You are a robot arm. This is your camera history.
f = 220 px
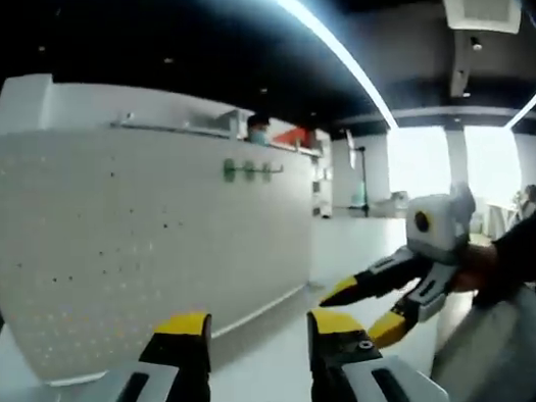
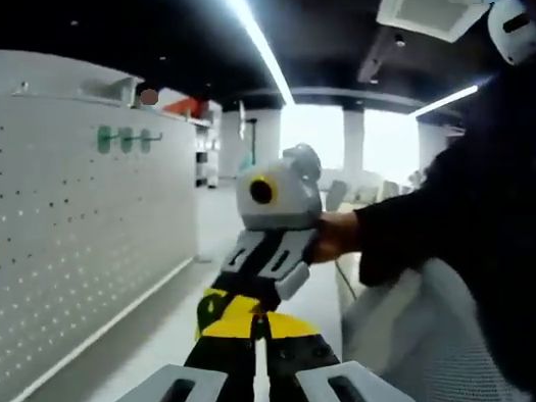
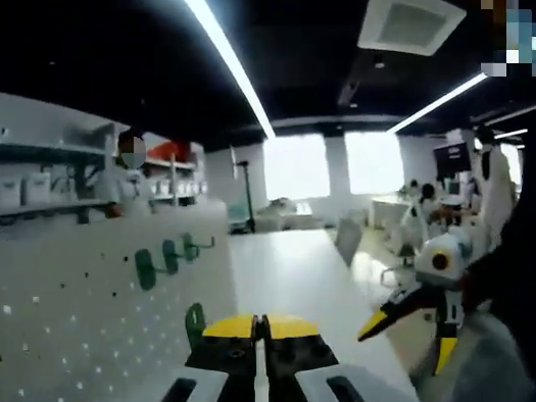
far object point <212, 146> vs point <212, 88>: point <212, 146>
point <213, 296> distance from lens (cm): 36.0
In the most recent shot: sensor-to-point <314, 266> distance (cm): 103.2
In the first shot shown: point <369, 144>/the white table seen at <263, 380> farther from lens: point <369, 144>
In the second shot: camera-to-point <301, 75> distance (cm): 401.3
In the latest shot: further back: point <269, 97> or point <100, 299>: point <269, 97>
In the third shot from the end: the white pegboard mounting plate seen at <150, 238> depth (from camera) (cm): 27.3
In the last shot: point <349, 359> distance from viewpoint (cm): 36.9
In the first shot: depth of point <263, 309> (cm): 45.5
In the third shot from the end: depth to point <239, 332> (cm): 37.0
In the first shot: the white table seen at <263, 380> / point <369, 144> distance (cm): 547.2
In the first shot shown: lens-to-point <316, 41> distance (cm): 227.5
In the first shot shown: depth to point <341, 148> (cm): 491.2
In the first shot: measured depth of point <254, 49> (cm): 232.3
